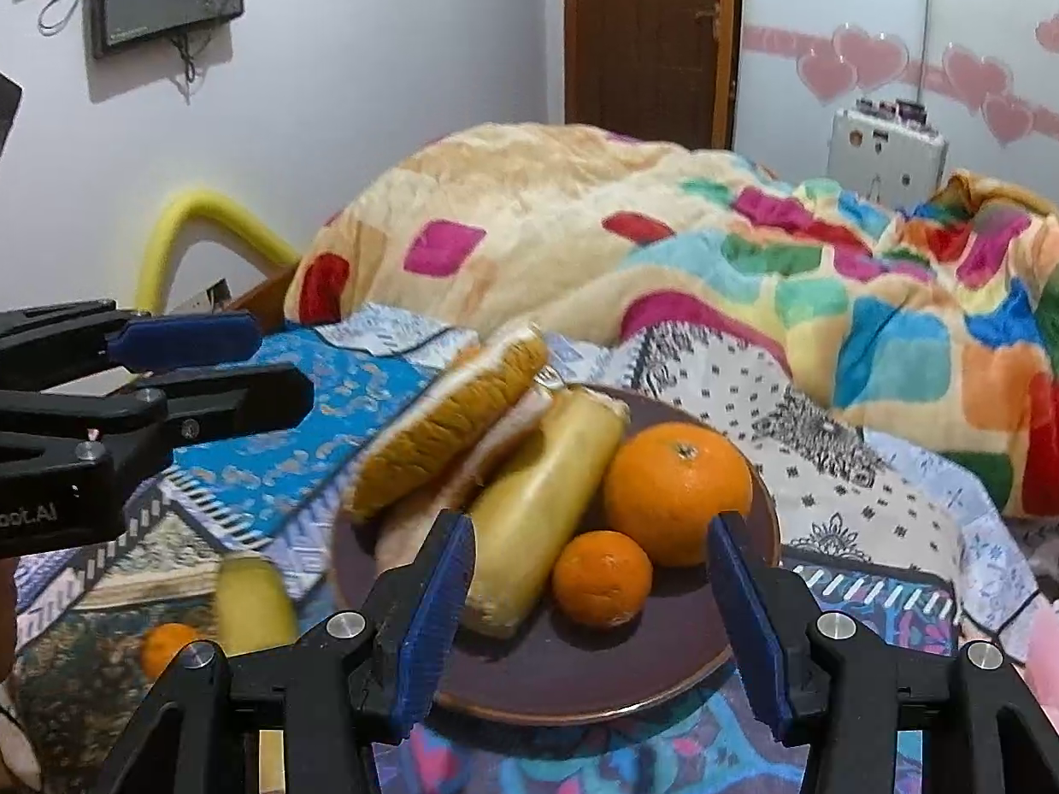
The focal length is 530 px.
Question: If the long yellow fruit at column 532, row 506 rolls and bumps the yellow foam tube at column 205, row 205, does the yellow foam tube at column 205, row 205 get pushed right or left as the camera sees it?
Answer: left

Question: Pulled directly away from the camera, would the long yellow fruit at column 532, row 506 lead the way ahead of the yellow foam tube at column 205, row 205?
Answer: no

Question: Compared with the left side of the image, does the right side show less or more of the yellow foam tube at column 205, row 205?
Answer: less

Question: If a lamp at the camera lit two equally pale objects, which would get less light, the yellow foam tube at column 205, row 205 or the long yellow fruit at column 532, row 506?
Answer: the yellow foam tube

